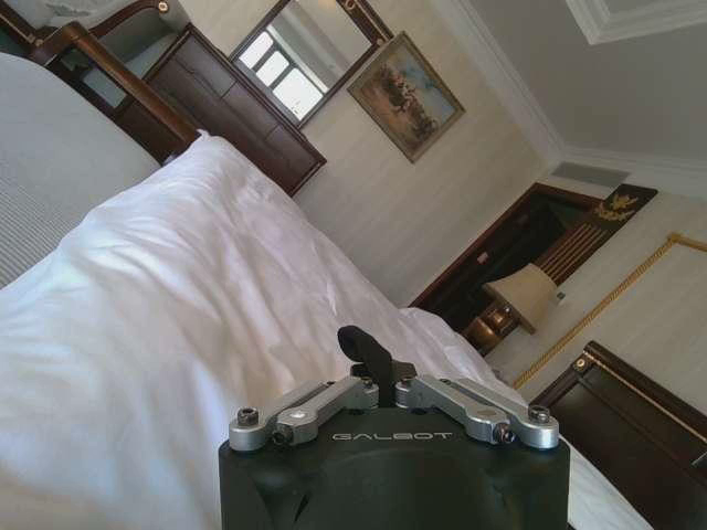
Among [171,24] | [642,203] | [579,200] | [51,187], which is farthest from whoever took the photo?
[579,200]

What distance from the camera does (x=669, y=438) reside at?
188.2cm

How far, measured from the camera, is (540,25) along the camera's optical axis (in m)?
2.859

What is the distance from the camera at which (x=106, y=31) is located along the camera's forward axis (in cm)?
228.1

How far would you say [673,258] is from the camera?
244.4 centimetres

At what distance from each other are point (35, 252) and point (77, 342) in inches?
16.46

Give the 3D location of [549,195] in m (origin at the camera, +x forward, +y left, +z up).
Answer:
(3.663, -1.632, 0.637)

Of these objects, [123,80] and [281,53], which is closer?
[123,80]

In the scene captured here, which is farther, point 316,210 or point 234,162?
point 316,210

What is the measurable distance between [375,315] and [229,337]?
690mm

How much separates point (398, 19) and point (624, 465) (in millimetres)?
3191

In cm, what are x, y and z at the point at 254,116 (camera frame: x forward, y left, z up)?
(282.6, 66.1, 101.0)

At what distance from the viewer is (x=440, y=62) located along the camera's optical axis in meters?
3.421

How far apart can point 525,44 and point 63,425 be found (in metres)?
3.679

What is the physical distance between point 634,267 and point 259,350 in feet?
9.184

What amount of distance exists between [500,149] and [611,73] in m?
1.145

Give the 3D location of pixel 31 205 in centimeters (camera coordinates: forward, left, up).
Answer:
(61.4, 46.2, 9.3)

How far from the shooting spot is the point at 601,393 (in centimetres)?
221.1

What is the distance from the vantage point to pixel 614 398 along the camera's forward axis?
7.067 ft

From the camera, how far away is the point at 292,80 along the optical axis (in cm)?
320.8

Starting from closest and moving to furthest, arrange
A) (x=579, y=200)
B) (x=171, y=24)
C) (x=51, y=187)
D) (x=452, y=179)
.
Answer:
1. (x=51, y=187)
2. (x=171, y=24)
3. (x=579, y=200)
4. (x=452, y=179)

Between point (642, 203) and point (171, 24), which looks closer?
point (171, 24)

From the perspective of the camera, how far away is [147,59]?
288.0cm
